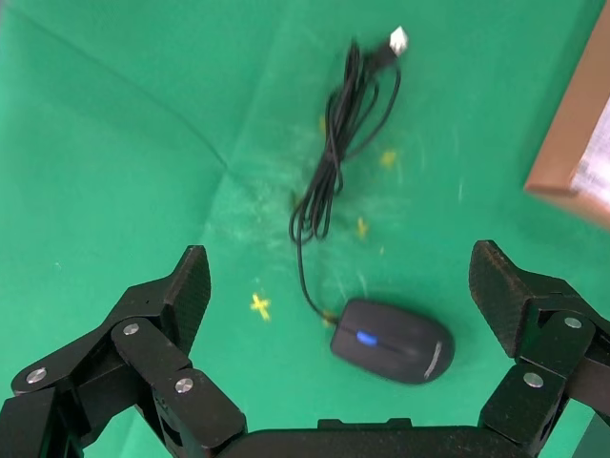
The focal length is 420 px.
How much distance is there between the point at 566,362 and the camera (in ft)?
0.28

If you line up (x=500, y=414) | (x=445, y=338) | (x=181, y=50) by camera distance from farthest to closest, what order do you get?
(x=445, y=338)
(x=181, y=50)
(x=500, y=414)

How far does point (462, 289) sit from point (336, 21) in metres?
0.23

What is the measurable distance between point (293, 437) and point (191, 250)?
82 millimetres

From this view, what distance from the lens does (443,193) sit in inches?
12.90

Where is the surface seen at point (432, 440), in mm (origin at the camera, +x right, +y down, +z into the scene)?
(21, 34, 67)

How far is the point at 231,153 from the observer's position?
0.928ft

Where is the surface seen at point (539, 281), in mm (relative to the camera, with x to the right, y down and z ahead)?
(68, 15, 119)

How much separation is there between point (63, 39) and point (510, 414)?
0.29 metres

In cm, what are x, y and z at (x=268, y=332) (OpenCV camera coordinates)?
(-2.8, 7.9, 31.6)

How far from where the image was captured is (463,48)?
308 mm

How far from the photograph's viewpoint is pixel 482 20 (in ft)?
1.01

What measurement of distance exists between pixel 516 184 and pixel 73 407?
1.138 ft

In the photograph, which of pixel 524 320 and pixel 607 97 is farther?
pixel 607 97

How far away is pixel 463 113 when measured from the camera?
1.045 feet

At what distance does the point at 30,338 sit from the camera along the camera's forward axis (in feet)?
0.91

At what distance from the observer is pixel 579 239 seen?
36.8cm

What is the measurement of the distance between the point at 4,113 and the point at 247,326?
206 mm

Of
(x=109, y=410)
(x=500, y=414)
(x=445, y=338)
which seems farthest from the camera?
(x=445, y=338)

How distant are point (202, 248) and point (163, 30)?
0.18 m

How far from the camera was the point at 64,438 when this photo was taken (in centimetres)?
8.1

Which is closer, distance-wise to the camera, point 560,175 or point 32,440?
point 32,440

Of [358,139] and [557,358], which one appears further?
[358,139]
